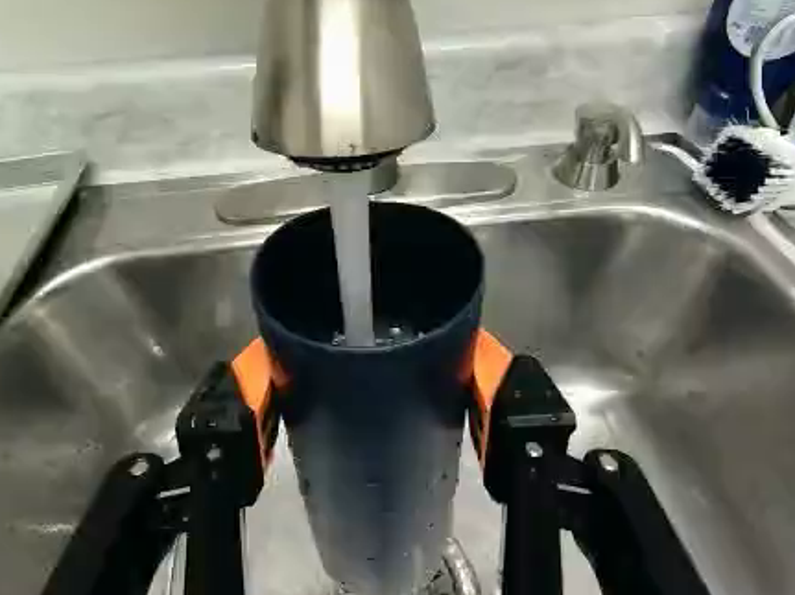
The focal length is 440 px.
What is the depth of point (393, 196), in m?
0.362
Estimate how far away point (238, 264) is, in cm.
35.6
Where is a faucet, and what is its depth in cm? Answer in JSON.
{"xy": [587, 159], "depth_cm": 36.6}
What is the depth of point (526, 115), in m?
0.430
